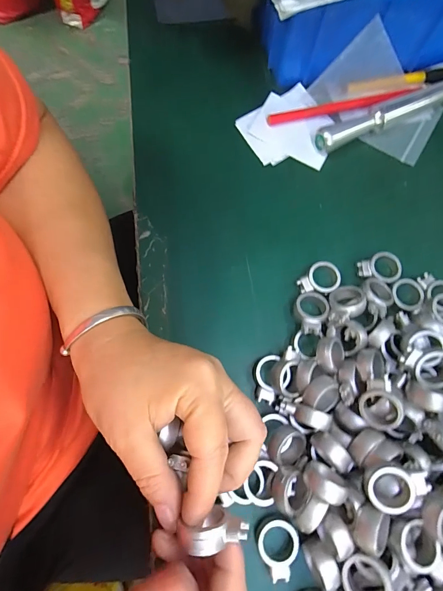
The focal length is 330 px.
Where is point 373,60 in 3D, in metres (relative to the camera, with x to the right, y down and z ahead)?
(0.138, -0.213, 0.297)

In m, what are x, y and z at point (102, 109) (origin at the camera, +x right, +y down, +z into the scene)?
(-0.469, -0.732, 1.288)

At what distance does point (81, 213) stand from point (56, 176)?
3.1 centimetres

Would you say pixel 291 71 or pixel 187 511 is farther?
pixel 291 71

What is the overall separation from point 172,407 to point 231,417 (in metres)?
0.035

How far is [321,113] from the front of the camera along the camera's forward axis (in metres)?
0.307

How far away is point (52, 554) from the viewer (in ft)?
0.959

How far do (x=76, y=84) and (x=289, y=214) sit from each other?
1.518m

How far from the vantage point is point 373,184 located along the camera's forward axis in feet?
0.972

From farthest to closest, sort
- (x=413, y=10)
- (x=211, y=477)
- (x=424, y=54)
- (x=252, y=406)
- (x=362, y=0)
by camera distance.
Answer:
(x=424, y=54) → (x=413, y=10) → (x=362, y=0) → (x=252, y=406) → (x=211, y=477)

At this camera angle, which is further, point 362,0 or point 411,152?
point 411,152

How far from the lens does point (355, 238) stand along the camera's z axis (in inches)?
11.04

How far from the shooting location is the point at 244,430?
0.579 ft

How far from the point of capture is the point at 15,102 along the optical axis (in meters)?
0.198

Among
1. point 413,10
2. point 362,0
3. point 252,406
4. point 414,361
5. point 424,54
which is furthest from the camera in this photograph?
point 424,54

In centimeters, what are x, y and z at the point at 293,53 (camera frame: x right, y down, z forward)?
(6.4, -21.6, 29.2)

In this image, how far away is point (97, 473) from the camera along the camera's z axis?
305mm

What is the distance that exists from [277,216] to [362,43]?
0.161m

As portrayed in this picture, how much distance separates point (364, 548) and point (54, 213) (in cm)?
28.0

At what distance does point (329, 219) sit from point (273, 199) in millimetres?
53

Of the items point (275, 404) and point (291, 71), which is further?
point (291, 71)

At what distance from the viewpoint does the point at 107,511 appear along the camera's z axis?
0.307 meters

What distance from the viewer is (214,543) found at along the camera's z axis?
0.151 metres
